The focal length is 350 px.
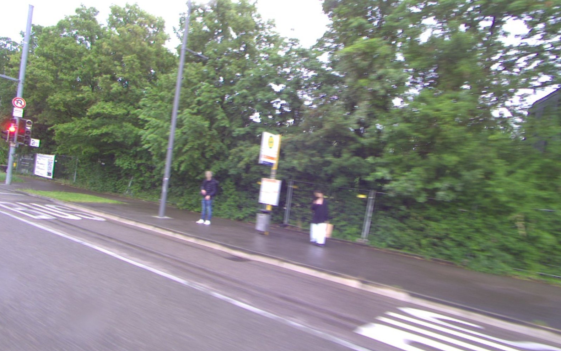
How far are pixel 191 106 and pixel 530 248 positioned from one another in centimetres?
1406

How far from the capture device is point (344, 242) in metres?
12.7

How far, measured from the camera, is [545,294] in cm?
759

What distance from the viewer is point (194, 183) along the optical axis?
59.2 feet

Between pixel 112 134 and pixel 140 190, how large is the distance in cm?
332

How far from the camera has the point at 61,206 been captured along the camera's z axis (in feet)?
48.4

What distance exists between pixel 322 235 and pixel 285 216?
17.9ft

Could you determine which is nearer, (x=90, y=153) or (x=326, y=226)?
(x=326, y=226)

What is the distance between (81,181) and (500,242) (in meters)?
25.5

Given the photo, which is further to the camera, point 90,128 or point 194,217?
point 90,128

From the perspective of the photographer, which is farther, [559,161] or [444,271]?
[559,161]

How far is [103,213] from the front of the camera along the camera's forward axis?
13004mm

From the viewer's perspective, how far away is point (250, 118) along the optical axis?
20724 millimetres

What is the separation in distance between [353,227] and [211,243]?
5.83 meters

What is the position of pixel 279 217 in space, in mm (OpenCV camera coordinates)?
(-58, 1827, 15710)

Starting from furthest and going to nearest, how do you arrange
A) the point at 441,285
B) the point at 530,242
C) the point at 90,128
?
1. the point at 90,128
2. the point at 530,242
3. the point at 441,285

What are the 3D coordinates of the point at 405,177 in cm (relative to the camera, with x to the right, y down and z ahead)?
(428, 6, 1184)

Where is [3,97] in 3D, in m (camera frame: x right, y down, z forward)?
(-19.58, -5.23, 25.95)

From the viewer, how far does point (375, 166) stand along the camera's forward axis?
42.4 ft

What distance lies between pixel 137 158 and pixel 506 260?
74.7ft

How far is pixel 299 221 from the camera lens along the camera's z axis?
14.5 m

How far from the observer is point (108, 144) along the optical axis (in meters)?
22.9

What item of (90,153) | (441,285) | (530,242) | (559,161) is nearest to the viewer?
(441,285)
